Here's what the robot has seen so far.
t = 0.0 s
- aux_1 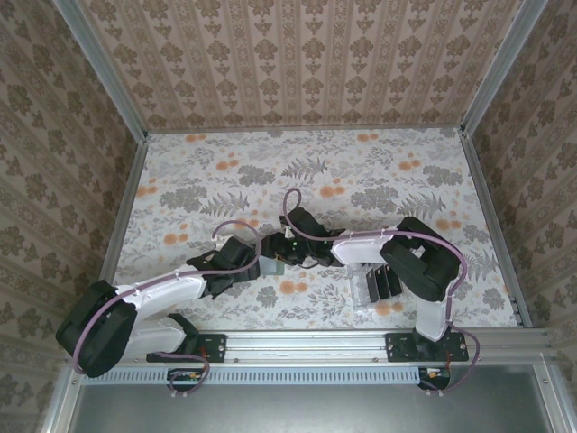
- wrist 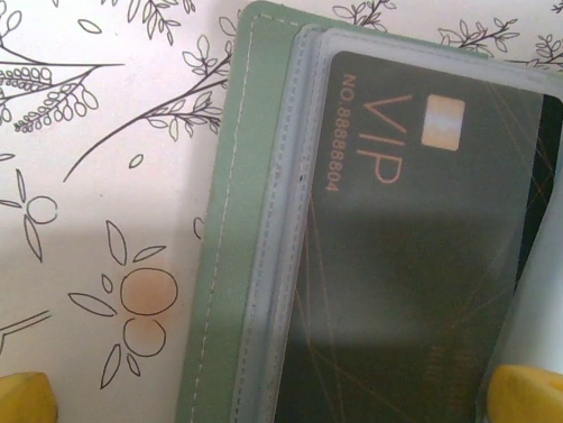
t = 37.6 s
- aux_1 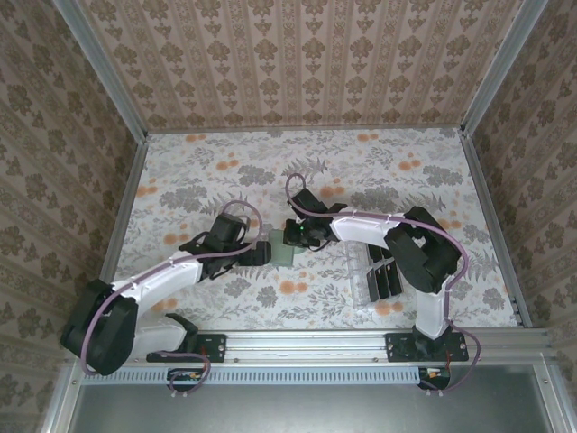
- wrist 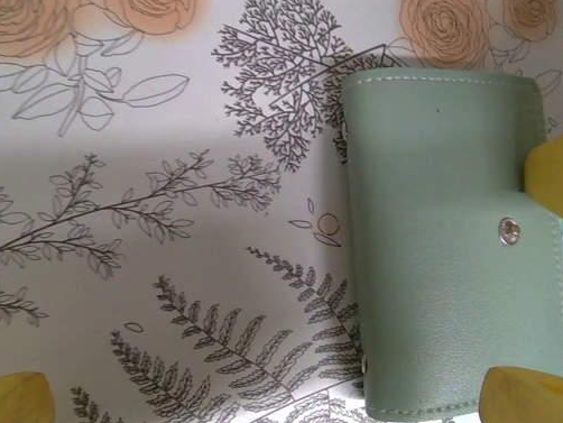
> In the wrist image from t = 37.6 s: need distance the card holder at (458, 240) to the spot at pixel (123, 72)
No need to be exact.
11 centimetres
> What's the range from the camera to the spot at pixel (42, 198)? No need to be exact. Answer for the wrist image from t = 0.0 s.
10 centimetres
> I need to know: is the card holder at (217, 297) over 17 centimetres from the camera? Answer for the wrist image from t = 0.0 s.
No
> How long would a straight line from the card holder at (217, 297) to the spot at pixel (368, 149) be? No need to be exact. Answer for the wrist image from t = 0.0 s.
4 centimetres
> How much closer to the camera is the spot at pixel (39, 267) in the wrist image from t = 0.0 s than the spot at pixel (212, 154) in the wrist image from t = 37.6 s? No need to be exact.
4 centimetres
